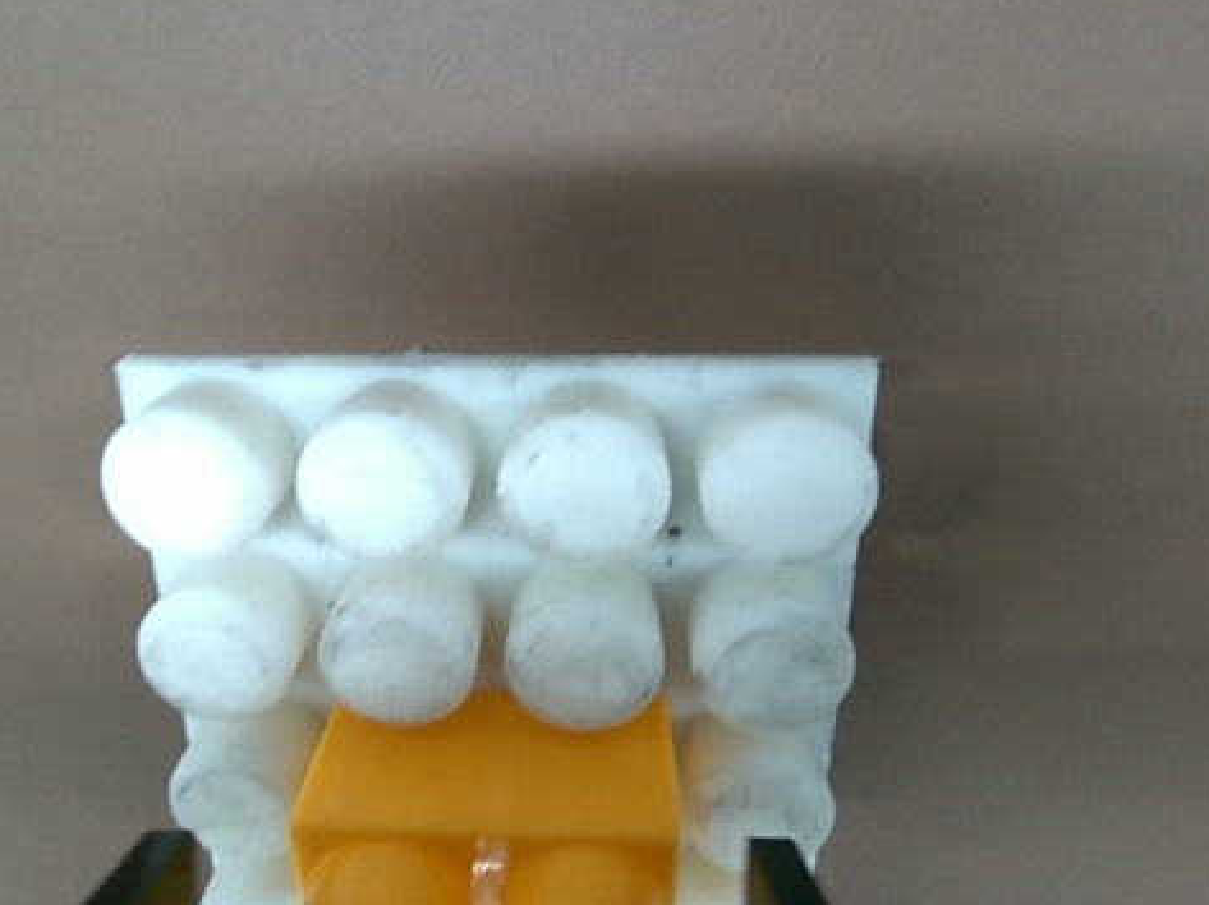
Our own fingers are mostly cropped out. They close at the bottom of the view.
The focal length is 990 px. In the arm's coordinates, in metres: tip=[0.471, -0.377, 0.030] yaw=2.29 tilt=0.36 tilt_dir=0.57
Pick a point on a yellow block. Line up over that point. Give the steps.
Yellow block: at (486, 816)
Spot straight below the gripper: (474, 863)
Offset right in the picture ~ 0.003 m
Offset up in the picture ~ 0.014 m
Picture right, in the arm's axes = (cos(yaw), sin(yaw)) = (cos(2.29), sin(2.29)) = (-0.659, 0.752)
Picture up, in the arm's axes = (-sin(yaw), cos(yaw)) = (-0.752, -0.659)
Move = offset right * picture right + offset up * picture up = 0.003 * (-0.659, 0.752) + 0.014 * (-0.752, -0.659) = (-0.013, -0.007) m
Goal = tip + move = (0.471, -0.377) + (-0.013, -0.007) = (0.458, -0.384) m
Length of the move = sqrt((-0.013)**2 + (-0.007)**2) = 0.015 m
Lined up before moving (within 0.02 m)? 0.015 < 0.02, so yes
